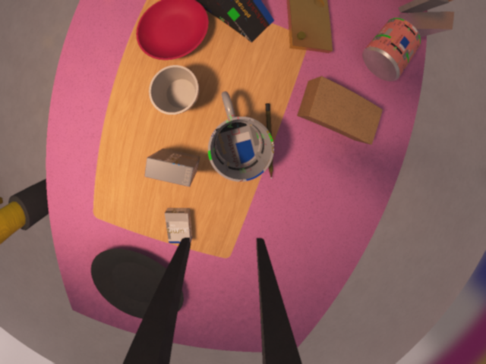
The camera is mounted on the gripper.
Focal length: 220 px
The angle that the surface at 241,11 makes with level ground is 40 deg.
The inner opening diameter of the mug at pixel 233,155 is 8 cm.
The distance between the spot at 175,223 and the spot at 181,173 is 12 cm.
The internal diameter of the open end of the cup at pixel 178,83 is 6 cm.
